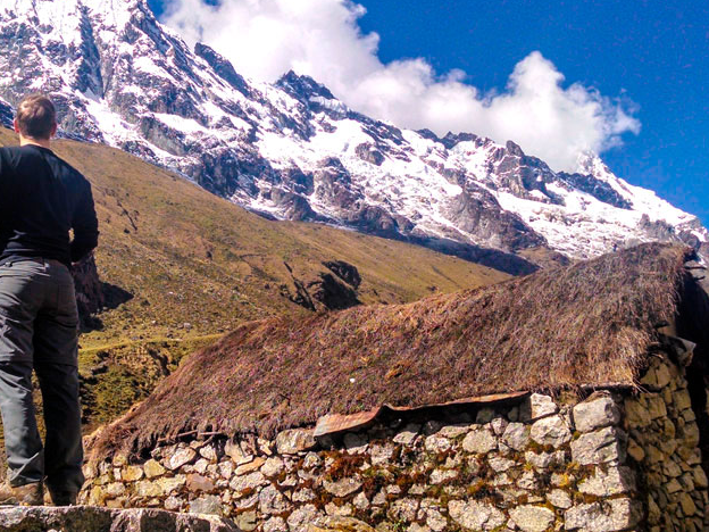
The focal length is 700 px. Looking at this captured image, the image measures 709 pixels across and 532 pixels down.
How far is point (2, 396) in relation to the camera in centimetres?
408

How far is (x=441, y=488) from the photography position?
25.8 ft

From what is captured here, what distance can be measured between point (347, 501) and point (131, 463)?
11.0 ft

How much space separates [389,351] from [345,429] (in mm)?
1519

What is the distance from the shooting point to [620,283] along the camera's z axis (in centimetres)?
904

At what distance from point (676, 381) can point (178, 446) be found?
6286 mm

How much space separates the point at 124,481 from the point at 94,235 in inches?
227

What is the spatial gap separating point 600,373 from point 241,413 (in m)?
4.30

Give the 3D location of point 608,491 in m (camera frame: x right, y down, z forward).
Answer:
(2.33, 2.12, 7.08)

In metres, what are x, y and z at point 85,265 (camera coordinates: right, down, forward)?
(-22.63, -0.05, 56.55)

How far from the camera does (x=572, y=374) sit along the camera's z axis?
7.73m

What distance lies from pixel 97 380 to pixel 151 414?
867 inches

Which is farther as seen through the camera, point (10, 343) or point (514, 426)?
point (514, 426)

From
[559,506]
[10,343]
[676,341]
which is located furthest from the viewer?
[676,341]

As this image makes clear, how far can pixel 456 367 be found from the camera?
8592 mm

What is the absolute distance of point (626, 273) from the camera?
30.4ft

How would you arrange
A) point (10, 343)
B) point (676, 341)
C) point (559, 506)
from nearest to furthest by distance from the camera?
point (10, 343) → point (559, 506) → point (676, 341)

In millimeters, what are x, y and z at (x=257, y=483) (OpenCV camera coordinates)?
(-1242, 2748, 8789)

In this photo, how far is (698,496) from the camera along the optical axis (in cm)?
913

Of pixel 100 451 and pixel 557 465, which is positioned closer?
pixel 557 465

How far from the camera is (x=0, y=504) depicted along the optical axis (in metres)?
3.91

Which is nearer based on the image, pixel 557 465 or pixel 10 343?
pixel 10 343

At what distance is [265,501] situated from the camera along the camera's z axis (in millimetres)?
8666
